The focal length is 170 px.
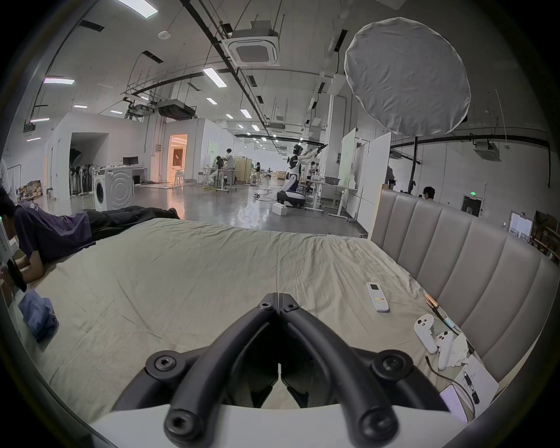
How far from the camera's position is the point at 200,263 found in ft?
1.842

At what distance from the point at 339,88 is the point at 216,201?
176.00 inches

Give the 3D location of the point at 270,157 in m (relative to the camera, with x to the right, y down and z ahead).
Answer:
(-0.419, -2.952, 6.966)

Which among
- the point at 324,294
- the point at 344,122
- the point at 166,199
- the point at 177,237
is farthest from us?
the point at 344,122

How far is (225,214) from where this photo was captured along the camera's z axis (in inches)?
121.07

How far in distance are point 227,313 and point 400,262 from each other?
0.786 meters

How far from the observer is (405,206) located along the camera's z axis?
0.673 meters

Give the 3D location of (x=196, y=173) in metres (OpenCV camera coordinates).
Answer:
(-3.607, -2.169, 6.371)

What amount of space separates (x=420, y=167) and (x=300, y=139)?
20.830ft

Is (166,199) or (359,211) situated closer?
(359,211)

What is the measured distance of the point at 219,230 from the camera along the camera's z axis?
889 millimetres

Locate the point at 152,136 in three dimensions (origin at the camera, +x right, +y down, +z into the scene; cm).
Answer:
(-561.1, -386.8, 514.9)

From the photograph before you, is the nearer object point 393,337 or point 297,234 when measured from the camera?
point 393,337

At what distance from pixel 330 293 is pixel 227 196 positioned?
4612 mm

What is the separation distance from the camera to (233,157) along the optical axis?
6410mm

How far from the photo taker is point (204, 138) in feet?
20.001

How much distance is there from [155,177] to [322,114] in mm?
7882

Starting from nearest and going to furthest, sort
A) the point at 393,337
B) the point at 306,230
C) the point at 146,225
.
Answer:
the point at 393,337 → the point at 146,225 → the point at 306,230

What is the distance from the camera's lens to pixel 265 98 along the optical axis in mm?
6208

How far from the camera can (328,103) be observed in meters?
5.461

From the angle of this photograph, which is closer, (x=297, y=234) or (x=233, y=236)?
(x=233, y=236)

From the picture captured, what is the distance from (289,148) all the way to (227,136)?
2.921 m

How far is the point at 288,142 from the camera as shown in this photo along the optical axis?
6.801 m
